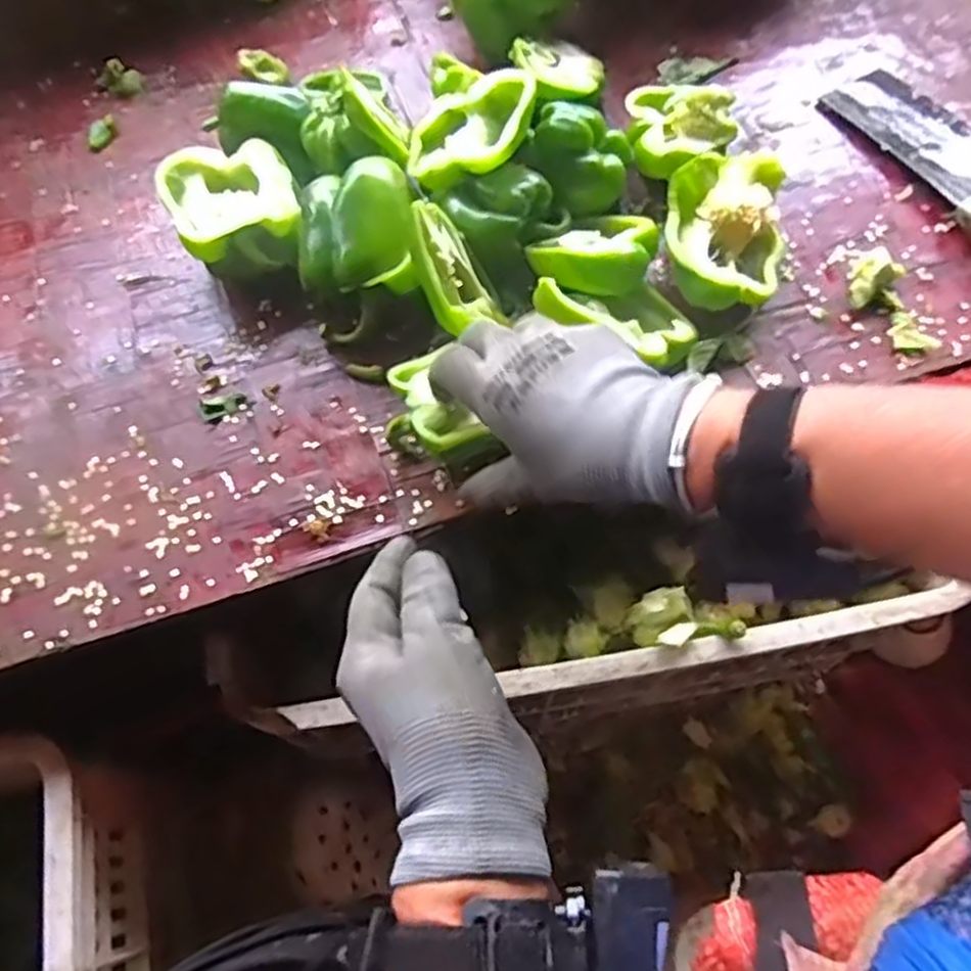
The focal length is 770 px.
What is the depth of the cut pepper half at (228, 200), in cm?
52.5
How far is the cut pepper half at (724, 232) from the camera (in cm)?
50.4
